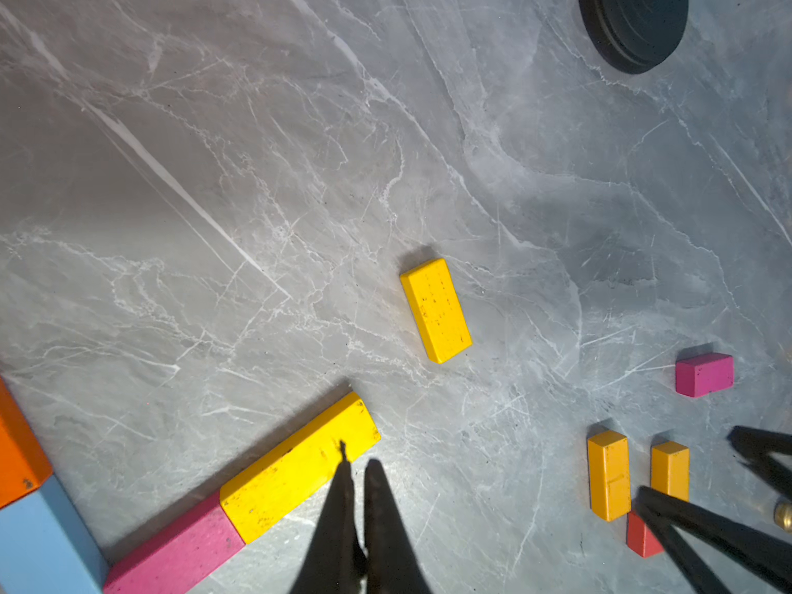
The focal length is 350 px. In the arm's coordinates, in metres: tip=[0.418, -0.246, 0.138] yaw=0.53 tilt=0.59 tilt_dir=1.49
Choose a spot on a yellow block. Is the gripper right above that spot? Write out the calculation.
Yellow block: at (261, 495)
Where the gripper would land: (291, 375)
Gap right in the picture ~ -0.019 m
Gap up in the picture ~ -0.058 m
Picture right, in the arm's axes = (cos(yaw), sin(yaw)) = (cos(0.53), sin(0.53)) = (0.863, 0.506)
Picture up, in the arm's axes = (-sin(yaw), cos(yaw)) = (-0.506, 0.863)
Move = gap right * picture right + gap up * picture up = -0.019 * (0.863, 0.506) + (-0.058) * (-0.506, 0.863) = (0.013, -0.060) m
Goal = tip + move = (0.418, -0.246) + (0.013, -0.060) = (0.431, -0.306) m
Length of the move = sqrt(0.013**2 + (-0.060)**2) = 0.061 m
Lined up (within 0.02 m)? 0.061 >= 0.02, so no
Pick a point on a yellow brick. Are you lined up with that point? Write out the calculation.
Yellow brick: at (607, 446)
Where the gripper would land: (291, 375)
Gap right in the picture ~ 0.252 m
Gap up in the picture ~ -0.073 m
Picture right, in the arm's axes = (cos(yaw), sin(yaw)) = (cos(0.53), sin(0.53)) = (0.863, 0.506)
Picture up, in the arm's axes = (-sin(yaw), cos(yaw)) = (-0.506, 0.863)
Move = gap right * picture right + gap up * picture up = 0.252 * (0.863, 0.506) + (-0.073) * (-0.506, 0.863) = (0.254, 0.065) m
Goal = tip + move = (0.418, -0.246) + (0.254, 0.065) = (0.672, -0.181) m
Length of the move = sqrt(0.254**2 + 0.065**2) = 0.262 m
Lined up (within 0.02 m)? 0.262 >= 0.02, so no
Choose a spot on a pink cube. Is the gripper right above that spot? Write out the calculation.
Pink cube: at (703, 375)
Where the gripper would land: (291, 375)
Gap right in the picture ~ 0.378 m
Gap up in the picture ~ -0.031 m
Picture right, in the arm's axes = (cos(yaw), sin(yaw)) = (cos(0.53), sin(0.53)) = (0.863, 0.506)
Picture up, in the arm's axes = (-sin(yaw), cos(yaw)) = (-0.506, 0.863)
Move = gap right * picture right + gap up * picture up = 0.378 * (0.863, 0.506) + (-0.031) * (-0.506, 0.863) = (0.342, 0.165) m
Goal = tip + move = (0.418, -0.246) + (0.342, 0.165) = (0.760, -0.081) m
Length of the move = sqrt(0.342**2 + 0.165**2) = 0.380 m
Lined up (within 0.02 m)? 0.380 >= 0.02, so no
